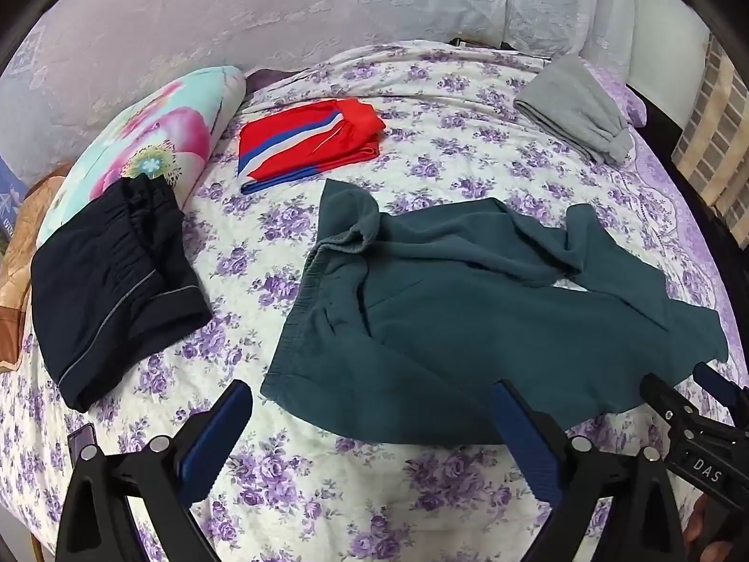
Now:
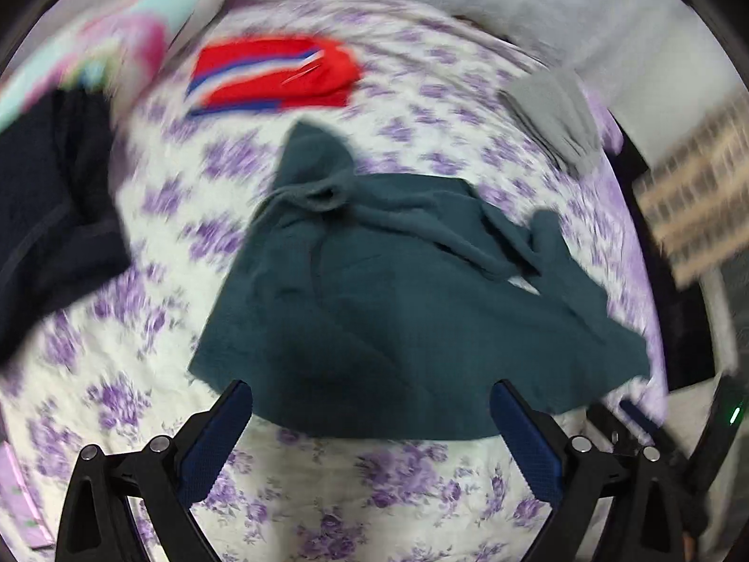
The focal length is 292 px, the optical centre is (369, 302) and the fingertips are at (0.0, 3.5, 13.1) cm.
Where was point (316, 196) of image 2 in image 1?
[352, 241]
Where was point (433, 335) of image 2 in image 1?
[476, 346]
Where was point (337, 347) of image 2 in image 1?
[385, 365]
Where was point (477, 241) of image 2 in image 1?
[510, 253]
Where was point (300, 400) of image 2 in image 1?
[353, 412]
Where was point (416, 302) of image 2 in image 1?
[456, 319]
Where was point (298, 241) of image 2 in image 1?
[344, 281]
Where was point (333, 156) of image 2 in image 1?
[358, 204]
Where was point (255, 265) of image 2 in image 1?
[311, 305]
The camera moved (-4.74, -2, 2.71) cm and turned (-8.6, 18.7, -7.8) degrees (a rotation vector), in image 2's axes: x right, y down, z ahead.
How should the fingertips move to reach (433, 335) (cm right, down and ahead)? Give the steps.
Match in image 1: (476, 346)
Lens distortion: small
Corrected for the turn = (476, 346) rotated by (8.6, -18.7, 7.8) degrees = (372, 307)
Parallax in x = 372 − 433 = -61 px
Pixels from centre = 372 − 369 = 3 px
Depth = (focal length × move right − pixels from centre × move ahead) / parallax = (292 × (-4.74) − 3 × 2.71) / (-61) = (-1384.08 − 8.13) / (-61) = -1392.21 / (-61) = 22.8 cm
Right of the camera = (x − centre x) × depth / focal length = (433 − 369) × 22.8 / 292 = 5.0 cm
Down from the camera = (y − centre y) × depth / focal length = (335 − 302) × 22.8 / 292 = 2.6 cm
From the fingertips = (right, down, depth) − fingertips = (5.0, 2.6, 22.8) − (0.0, 3.5, 13.1) = (5.0, -0.9, 9.7) cm
If I closed now, would that point be between the fingertips? no
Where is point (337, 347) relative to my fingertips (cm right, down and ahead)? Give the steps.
Match in image 1: (385, 365)
Lens distortion: small
Corrected for the turn = (385, 365) rotated by (8.6, -18.7, 7.8) degrees = (282, 317)
Parallax in x = 282 − 337 = -55 px
Pixels from centre = 282 − 369 = -87 px
Depth = (focal length × move right − pixels from centre × move ahead) / parallax = (292 × (-4.74) − (-87) × 2.71) / (-55) = (-1384.08 − (-235.77)) / (-55) = -1148.31 / (-55) = 20.9 cm
Right of the camera = (x − centre x) × depth / focal length = (337 − 369) × 20.9 / 292 = -2.3 cm
Down from the camera = (y − centre y) × depth / focal length = (347 − 302) × 20.9 / 292 = 3.2 cm
From the fingertips = (right, down, depth) − fingertips = (-2.3, 3.2, 20.9) − (0.0, 3.5, 13.1) = (-2.3, -0.3, 7.8) cm
If I closed now, would that point be between the fingertips? no
